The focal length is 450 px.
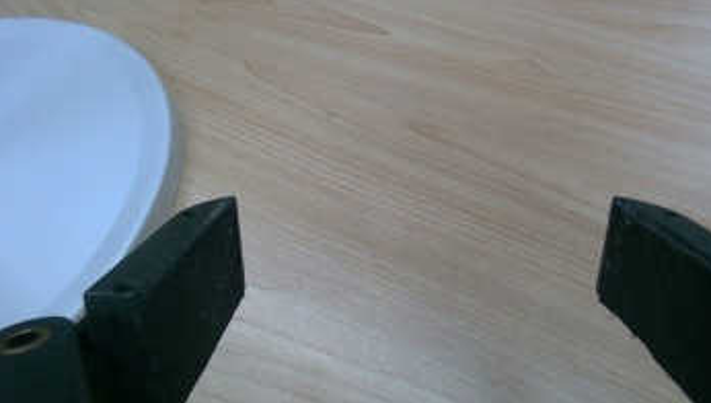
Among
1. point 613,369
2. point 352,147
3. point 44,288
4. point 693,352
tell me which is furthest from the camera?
point 352,147

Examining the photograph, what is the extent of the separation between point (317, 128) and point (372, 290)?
80 mm

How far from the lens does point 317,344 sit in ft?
0.495

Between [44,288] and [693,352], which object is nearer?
[693,352]

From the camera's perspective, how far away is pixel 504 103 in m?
0.201

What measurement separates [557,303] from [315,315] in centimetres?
8.4

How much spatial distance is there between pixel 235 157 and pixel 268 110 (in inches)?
1.15

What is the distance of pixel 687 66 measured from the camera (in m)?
0.207

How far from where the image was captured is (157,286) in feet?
0.221

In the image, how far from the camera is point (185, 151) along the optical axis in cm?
19.9

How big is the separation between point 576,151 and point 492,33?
0.082 m

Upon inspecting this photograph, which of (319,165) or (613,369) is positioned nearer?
(613,369)

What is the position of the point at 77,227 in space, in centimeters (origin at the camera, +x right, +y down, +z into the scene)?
(-10.3, 0.9, 17.1)

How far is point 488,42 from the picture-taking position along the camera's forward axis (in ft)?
0.737

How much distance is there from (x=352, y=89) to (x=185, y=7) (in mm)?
119

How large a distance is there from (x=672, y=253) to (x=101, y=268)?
16.7cm

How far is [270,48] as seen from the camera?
23.2 centimetres

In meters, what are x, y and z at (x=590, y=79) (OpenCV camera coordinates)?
(0.113, -0.059, 0.206)

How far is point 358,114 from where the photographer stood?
20.3cm

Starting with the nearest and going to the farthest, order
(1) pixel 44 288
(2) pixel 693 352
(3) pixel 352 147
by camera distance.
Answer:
(2) pixel 693 352, (1) pixel 44 288, (3) pixel 352 147

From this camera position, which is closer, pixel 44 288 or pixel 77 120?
pixel 44 288

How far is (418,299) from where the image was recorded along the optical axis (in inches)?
6.14

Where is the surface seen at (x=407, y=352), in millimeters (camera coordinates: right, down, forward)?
(17, 50, 147)
